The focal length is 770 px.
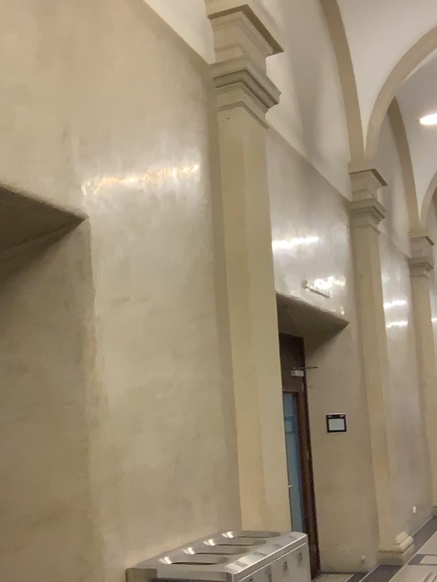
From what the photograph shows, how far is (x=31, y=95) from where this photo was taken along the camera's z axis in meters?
3.49

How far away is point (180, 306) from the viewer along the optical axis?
478 centimetres

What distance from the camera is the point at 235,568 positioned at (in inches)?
144

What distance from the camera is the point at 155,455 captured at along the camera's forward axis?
167 inches

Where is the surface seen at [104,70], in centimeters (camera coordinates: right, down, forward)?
(-62, -119, 417)

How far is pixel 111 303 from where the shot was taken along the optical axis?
3.96 meters

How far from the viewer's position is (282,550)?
14.1 ft

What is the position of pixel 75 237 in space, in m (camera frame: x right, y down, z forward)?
(-0.70, -0.26, 3.75)

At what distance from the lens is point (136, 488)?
4.01m

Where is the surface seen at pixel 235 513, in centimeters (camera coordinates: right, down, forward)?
(11, 144, 495)

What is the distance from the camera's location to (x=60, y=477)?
3592 millimetres

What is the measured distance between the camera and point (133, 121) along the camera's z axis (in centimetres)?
446
